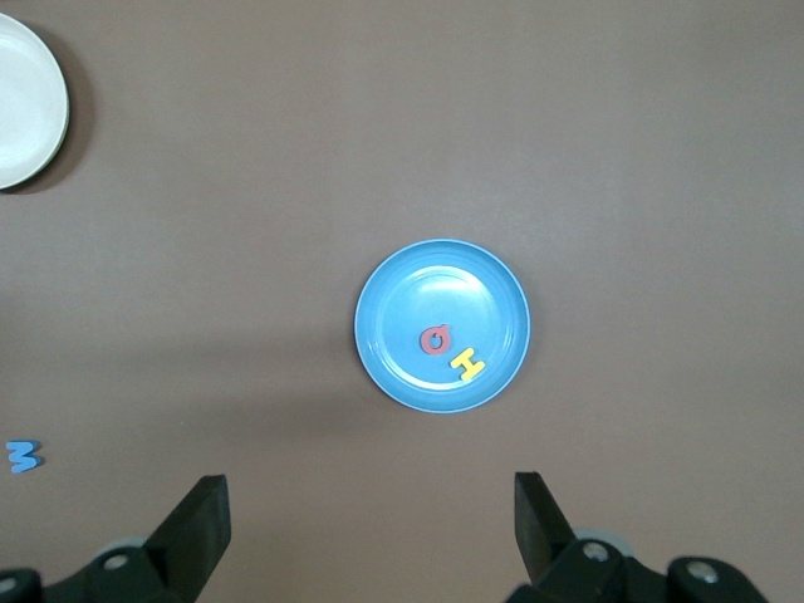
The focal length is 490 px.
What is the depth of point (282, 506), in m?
0.586
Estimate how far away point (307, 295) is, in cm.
57.0
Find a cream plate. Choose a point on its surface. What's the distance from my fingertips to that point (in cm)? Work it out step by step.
Where the fingertips would meet: pixel (372, 480), depth ~ 16.4 cm
Cream plate: pixel (25, 113), depth ~ 55.3 cm
Forward = object depth - fingertip depth = 55.3 - 16.4 = 38.9 cm
Right of the fingertips ~ -42.4 cm
Down from the fingertips ~ -27.8 cm
Total distance = sqrt(forward**2 + right**2 + down**2) = sqrt(38.9**2 + (-42.4)**2 + (-27.8)**2) = 63.9 cm
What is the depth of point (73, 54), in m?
0.556
